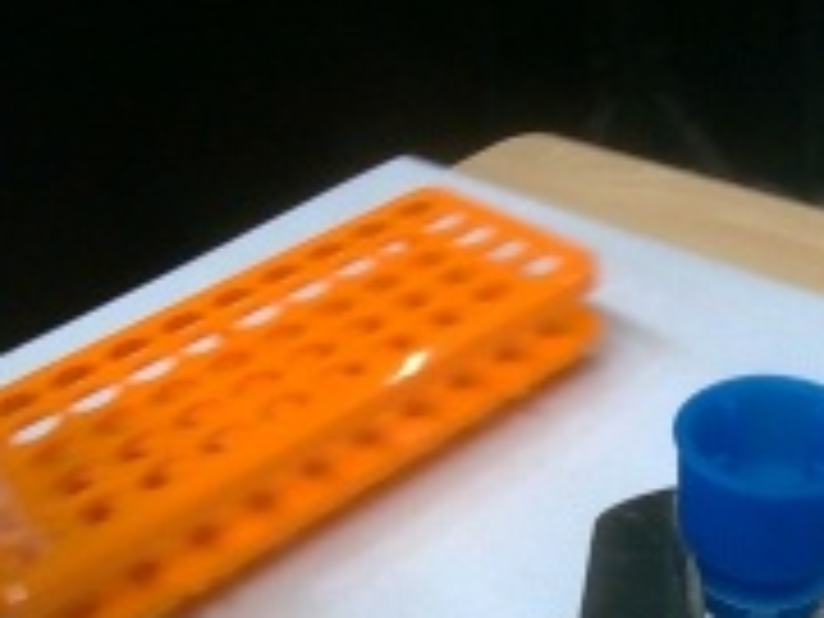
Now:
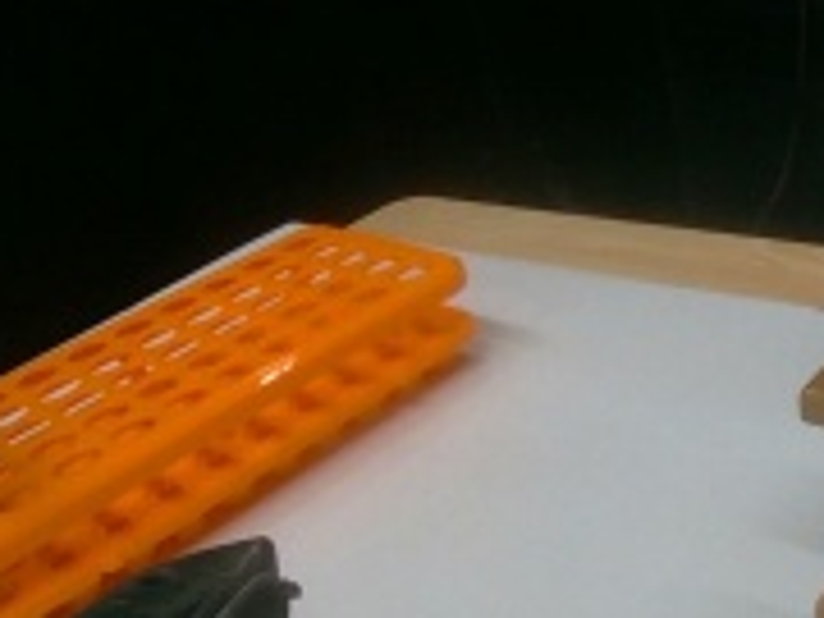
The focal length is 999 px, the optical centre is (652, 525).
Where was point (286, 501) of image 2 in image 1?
[383, 515]
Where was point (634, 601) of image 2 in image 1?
out of view
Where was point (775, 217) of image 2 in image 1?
out of view
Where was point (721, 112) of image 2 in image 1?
out of view
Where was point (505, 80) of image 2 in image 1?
out of view
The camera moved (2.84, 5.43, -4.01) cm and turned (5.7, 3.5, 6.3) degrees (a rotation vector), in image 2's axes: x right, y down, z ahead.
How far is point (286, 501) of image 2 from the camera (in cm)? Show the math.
Match in image 1: (383, 515)
Lens distortion: small
With the camera's turn undone = (383, 515) rotated by (-5.7, -3.5, -6.3) degrees = (321, 649)
Parallax in y = 649 - 501 = 148 px
Pixels from centre = 649 - 525 = 124 px
Depth = (focal length × move down - pixels from centre × move ahead) / parallax = (999 × 5.43 - 124 × (-4.01)) / 148 = (5424.57 - (-497.24)) / 148 = 5921.81 / 148 = 40.0 cm
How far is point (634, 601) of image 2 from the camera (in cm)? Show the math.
Match in image 1: out of view, so can't triangulate
Depth ≈ 31.7 cm
